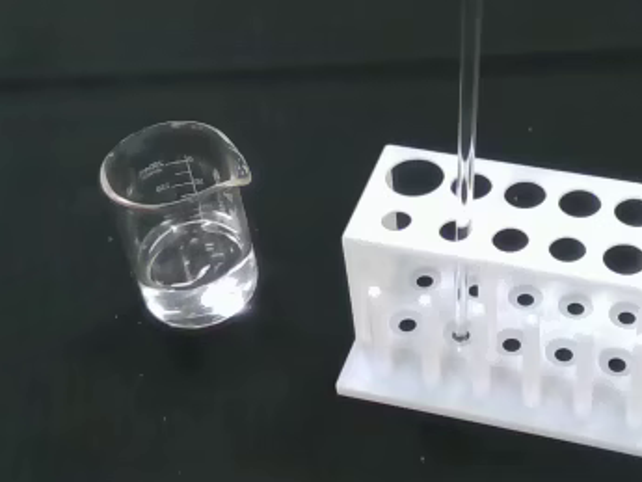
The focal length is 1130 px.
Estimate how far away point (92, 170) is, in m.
0.735
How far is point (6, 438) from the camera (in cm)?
58.4
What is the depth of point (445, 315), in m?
0.588
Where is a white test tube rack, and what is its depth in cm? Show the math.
Position in the image: (594, 304)
Opposite edges: (551, 436), (597, 178)
Size in the image = √((597 - 551)² + (436 - 178)²) = 262 px
Real size ≈ 13.2 cm
Depth = focal length × real size / size in the image = 1130 × 13.2 / 262 = 56.9 cm
